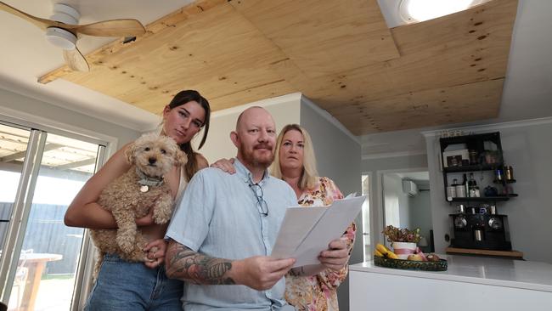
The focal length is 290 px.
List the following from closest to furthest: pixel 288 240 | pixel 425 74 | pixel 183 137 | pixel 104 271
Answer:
1. pixel 288 240
2. pixel 104 271
3. pixel 183 137
4. pixel 425 74

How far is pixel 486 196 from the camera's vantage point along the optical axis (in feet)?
11.5

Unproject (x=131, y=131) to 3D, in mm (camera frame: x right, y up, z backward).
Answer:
(-2129, 356, -4312)

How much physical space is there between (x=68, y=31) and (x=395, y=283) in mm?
2498

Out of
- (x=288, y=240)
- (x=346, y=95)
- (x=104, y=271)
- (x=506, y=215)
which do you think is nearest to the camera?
(x=288, y=240)

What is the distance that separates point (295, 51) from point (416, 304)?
1788 millimetres

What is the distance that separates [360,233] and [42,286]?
3.90 metres

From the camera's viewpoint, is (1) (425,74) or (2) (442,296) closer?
(2) (442,296)

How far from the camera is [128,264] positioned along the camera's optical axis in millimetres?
1071

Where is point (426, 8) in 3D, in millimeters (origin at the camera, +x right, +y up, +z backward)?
(893, 873, -1737)

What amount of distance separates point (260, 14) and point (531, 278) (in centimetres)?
205

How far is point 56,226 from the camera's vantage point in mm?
3535

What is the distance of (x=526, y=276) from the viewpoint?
1.53 meters

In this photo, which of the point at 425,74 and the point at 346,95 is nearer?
the point at 425,74

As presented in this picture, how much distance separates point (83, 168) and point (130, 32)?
2795 millimetres

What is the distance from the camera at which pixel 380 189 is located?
512cm

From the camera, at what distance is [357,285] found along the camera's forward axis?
1696mm

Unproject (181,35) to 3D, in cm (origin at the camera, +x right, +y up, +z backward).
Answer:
(-66, 84, -205)

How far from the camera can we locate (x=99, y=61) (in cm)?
247

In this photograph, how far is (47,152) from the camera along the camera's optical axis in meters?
3.50

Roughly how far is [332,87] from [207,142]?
1.59 m

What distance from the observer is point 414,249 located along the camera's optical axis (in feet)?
5.89

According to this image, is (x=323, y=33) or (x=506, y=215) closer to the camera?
(x=323, y=33)
